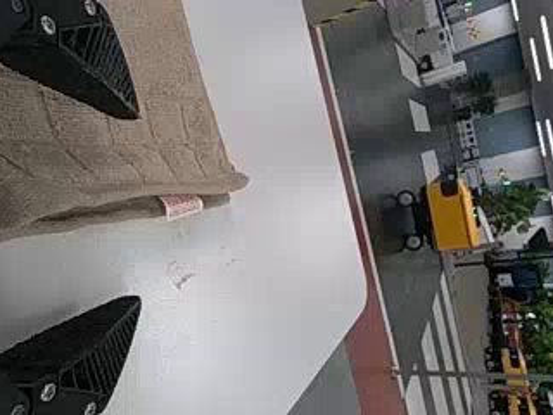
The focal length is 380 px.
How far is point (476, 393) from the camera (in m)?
6.074
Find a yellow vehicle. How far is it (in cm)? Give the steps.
Location: (448, 197)
Edges: (444, 178), (458, 248)
Apparent span = sqrt((458 - 444)^2 + (248 - 178)^2) = 71 px
Physical span: about 73.2 cm
Distance = focal length * physical span / apparent span = 380 * 73.2 / 71 = 391.8 cm
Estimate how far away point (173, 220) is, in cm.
24.7
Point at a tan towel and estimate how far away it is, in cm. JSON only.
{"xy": [75, 168], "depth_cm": 19.3}
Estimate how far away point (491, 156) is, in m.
13.153
